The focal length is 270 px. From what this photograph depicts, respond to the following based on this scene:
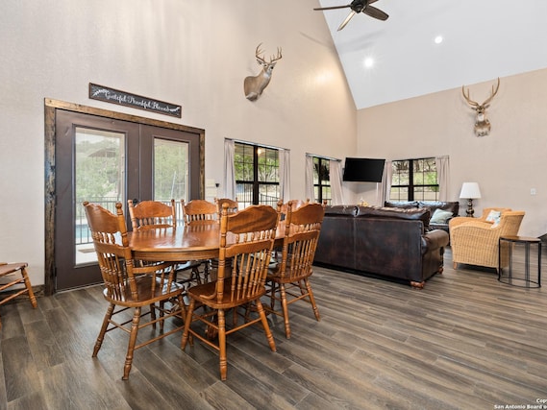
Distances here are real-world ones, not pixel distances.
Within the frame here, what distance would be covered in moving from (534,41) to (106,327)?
8.66 m

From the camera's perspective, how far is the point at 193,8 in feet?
14.1

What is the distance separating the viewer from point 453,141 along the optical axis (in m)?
7.06

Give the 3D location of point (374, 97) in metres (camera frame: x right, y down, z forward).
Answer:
(3.03, -3.23, 8.22)

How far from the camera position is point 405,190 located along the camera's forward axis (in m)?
7.90

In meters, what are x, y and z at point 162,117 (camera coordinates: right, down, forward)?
(-1.63, -1.29, 3.99)

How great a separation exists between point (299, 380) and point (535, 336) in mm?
1942

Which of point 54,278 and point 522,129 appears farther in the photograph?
point 522,129

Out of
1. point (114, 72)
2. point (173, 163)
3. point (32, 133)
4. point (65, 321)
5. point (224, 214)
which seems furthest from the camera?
point (173, 163)

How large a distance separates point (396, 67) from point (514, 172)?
381cm

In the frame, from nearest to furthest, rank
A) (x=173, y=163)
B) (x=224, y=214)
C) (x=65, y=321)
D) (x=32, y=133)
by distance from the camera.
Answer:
(x=224, y=214)
(x=65, y=321)
(x=32, y=133)
(x=173, y=163)

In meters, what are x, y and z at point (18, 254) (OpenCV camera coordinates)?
(-2.74, 0.54, 2.88)

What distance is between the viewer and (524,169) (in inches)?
242

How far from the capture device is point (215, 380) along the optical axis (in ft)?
5.25

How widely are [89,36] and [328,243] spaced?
4.11 metres

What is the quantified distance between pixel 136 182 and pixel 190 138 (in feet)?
3.71

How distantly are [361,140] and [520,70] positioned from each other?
12.5 ft

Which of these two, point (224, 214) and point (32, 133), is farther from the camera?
point (32, 133)

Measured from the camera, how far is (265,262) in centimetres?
182

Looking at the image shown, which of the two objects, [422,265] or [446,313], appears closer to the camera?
[446,313]

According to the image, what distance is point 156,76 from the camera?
3.91 m

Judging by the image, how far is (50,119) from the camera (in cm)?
301

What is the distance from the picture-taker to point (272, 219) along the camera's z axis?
173 cm
